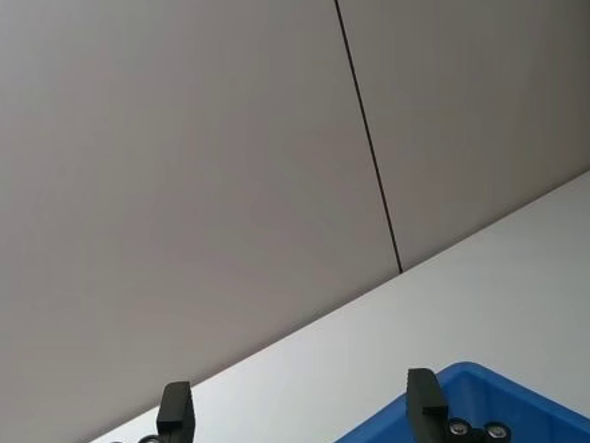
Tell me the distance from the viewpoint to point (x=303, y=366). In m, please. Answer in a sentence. From where the picture was taken, point (x=303, y=366) is about 0.527 meters away.
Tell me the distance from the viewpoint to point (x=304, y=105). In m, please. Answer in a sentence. From where the picture was taken, point (x=304, y=105) is about 0.558 meters away.
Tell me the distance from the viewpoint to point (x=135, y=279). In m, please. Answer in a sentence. From where the picture was taken, point (x=135, y=279) is about 0.498 meters away.
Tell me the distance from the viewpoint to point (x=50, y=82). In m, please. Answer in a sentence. From where the picture was taken, point (x=50, y=82) is about 0.438 meters away.
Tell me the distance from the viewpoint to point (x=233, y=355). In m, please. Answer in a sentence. From where the picture was taken, point (x=233, y=355) is about 0.565 meters away.
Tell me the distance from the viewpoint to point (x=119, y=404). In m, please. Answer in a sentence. From where the picture was taken, point (x=119, y=404) is about 0.509 meters away.
